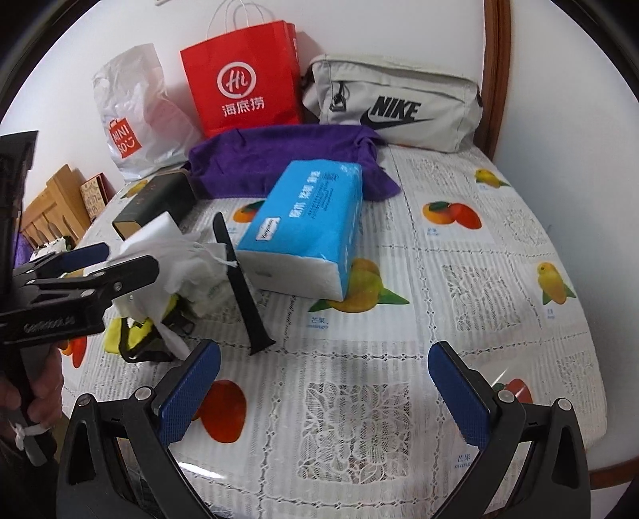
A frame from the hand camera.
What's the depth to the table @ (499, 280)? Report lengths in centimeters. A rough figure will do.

It's 22 cm away.

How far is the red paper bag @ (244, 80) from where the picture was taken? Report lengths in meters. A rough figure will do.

0.37 m.

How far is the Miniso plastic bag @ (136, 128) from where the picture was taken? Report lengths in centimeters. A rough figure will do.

The camera is 34 cm from the Miniso plastic bag @ (136, 128).

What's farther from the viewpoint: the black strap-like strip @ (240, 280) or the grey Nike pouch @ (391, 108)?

It would be the grey Nike pouch.

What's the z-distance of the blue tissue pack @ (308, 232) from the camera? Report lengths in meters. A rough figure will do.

Roughly 0.19 m from the viewpoint.

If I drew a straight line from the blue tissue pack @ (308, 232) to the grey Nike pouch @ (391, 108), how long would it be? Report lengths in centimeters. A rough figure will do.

Roughly 35 cm.

